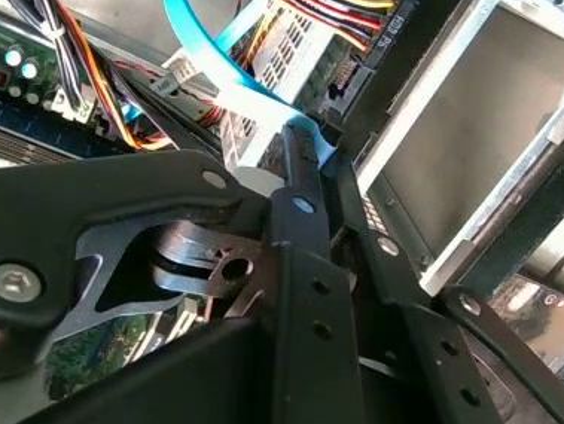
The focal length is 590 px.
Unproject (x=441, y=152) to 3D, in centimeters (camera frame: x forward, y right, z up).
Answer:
(28.5, 7.6, 2.9)

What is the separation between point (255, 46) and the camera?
0.261 meters

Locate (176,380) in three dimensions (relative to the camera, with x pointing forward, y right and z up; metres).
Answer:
(0.073, -0.013, -0.021)

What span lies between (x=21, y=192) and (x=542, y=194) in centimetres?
17.3

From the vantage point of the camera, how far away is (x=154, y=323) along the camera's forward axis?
0.323m

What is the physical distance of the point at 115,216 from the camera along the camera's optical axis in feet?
0.298

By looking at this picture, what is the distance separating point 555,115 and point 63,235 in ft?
0.555

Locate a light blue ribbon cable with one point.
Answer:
[185,21]

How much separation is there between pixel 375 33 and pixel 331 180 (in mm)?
58

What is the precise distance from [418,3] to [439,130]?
11.8 cm

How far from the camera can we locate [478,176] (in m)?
0.254

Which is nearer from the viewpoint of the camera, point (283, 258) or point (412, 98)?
point (283, 258)

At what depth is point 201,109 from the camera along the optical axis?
0.284m

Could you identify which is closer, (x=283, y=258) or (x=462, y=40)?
(x=283, y=258)

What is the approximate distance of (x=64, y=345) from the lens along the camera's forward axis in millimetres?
409

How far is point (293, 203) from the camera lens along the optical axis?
12.3 centimetres

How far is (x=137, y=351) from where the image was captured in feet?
1.072

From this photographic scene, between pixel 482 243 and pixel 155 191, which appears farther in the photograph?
pixel 482 243
